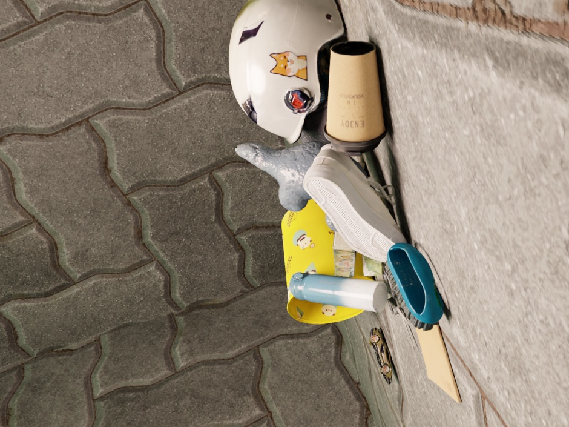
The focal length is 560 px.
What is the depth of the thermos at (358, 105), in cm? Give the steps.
Edges: (344, 41), (358, 154)
Actual size across the view ~ 15.9 cm
Size in pixels = sqrt((358 - 344)**2 + (154 - 41)**2) = 114 px
Distance from the camera = focal length * actual size / size in pixels = 560 * 15.9 / 114 = 78.1 cm
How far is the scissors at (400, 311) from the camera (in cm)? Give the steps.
Edges: (382, 269), (414, 345)
Actual size across the view ~ 16.9 cm
Size in pixels = sqrt((414 - 382)**2 + (345 - 269)**2) = 82 px
Distance from the camera = focal length * actual size / size in pixels = 560 * 16.9 / 82 = 115.4 cm
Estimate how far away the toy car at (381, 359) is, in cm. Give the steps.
Edges: (372, 328), (391, 382)
Actual size across the view ~ 15.8 cm
Size in pixels = sqrt((391 - 372)**2 + (382 - 328)**2) = 57 px
Distance from the camera = focal length * actual size / size in pixels = 560 * 15.8 / 57 = 155.2 cm
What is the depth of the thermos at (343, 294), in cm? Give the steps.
Edges: (289, 283), (387, 298)
Actual size across the view ~ 21.1 cm
Size in pixels = sqrt((387 - 289)**2 + (298 - 283)**2) = 99 px
Distance from the camera = focal length * actual size / size in pixels = 560 * 21.1 / 99 = 119.4 cm
